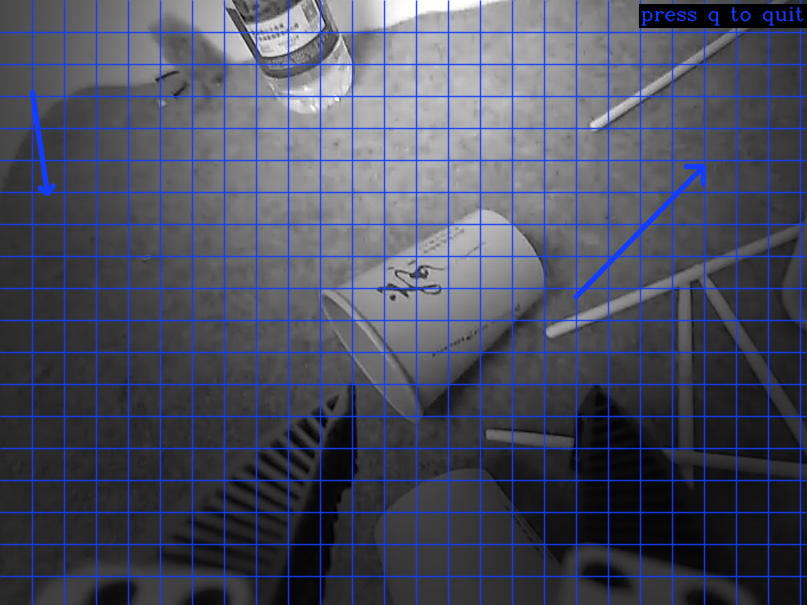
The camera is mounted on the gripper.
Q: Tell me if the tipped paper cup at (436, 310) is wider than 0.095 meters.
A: no
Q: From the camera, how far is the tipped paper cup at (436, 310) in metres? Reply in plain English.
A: Maybe 0.242 meters.
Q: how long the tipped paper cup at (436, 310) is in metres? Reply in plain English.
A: 0.106 meters, roughly.
